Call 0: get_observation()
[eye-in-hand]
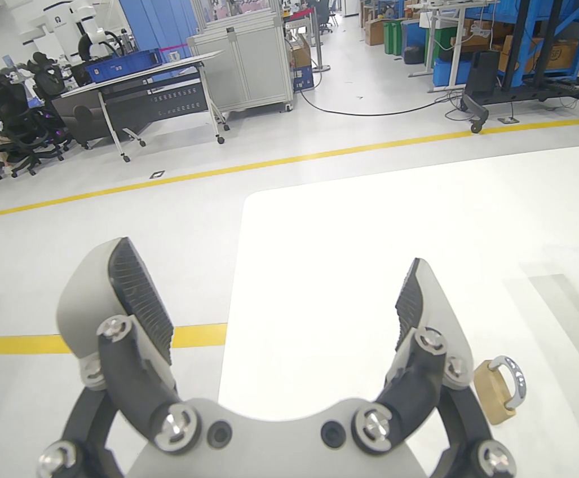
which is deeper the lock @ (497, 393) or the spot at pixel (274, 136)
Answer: the spot at pixel (274, 136)
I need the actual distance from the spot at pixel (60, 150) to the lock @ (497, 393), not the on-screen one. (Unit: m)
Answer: about 5.1 m
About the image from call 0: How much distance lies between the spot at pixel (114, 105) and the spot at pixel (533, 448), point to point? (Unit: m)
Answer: about 3.8 m
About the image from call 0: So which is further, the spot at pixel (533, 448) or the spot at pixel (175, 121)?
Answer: the spot at pixel (175, 121)
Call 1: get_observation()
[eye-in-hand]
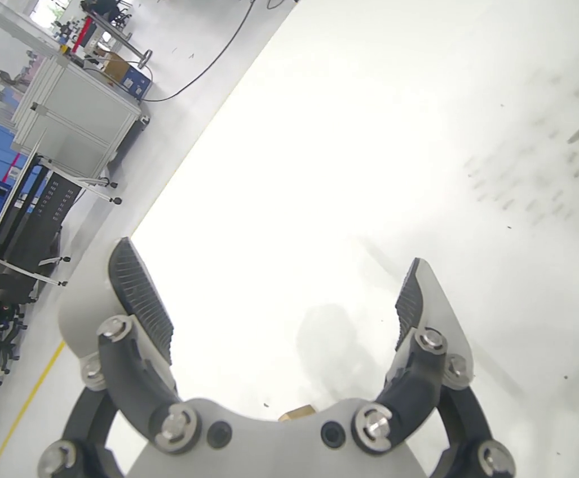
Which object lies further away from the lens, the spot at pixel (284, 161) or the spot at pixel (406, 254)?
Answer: the spot at pixel (284, 161)
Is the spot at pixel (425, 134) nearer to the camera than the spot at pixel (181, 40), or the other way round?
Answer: the spot at pixel (425, 134)
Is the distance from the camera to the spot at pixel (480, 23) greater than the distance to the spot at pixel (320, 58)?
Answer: no
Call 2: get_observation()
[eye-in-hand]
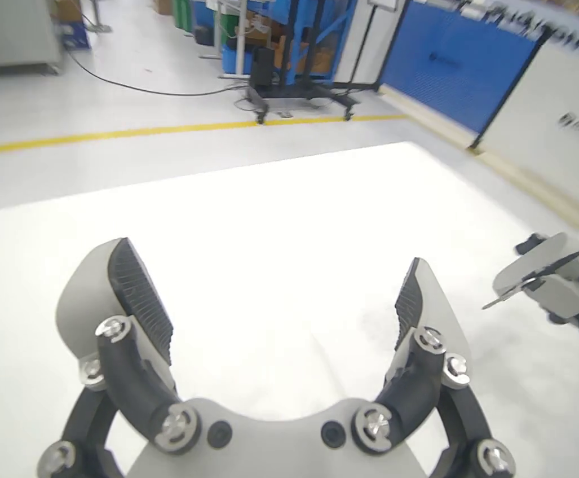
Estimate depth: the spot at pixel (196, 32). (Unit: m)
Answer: about 3.8 m
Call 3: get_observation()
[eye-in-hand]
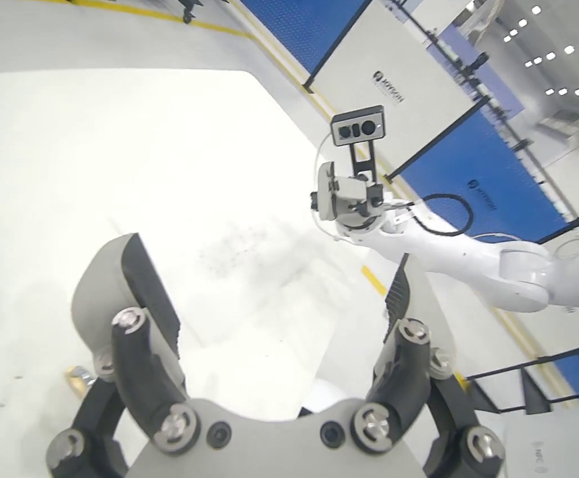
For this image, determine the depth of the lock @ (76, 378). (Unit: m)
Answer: about 0.2 m
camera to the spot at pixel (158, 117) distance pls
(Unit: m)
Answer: about 0.5 m
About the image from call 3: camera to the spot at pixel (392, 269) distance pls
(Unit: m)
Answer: about 2.4 m
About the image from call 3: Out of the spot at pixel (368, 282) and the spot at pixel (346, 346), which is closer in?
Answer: the spot at pixel (346, 346)
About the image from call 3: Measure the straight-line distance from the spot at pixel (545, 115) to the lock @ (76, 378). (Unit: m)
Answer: about 5.8 m
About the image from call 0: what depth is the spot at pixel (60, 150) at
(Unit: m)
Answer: about 3.7 m
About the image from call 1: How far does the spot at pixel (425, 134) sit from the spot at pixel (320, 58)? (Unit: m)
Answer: about 0.2 m
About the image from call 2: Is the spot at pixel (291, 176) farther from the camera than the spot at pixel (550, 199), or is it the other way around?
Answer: the spot at pixel (550, 199)
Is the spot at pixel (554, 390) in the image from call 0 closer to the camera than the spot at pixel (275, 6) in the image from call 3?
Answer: yes
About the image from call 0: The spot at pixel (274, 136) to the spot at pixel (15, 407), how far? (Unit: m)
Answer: about 2.7 m
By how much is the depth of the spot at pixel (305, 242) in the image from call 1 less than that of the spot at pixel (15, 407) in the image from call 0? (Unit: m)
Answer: 0.8 m
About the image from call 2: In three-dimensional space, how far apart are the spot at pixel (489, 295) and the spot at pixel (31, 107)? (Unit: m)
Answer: about 2.9 m
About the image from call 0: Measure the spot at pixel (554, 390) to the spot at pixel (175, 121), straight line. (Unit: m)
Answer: about 4.4 m
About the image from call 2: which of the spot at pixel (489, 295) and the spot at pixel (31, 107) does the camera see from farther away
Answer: the spot at pixel (31, 107)
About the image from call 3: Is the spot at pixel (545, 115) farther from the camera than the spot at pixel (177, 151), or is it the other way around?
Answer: the spot at pixel (545, 115)
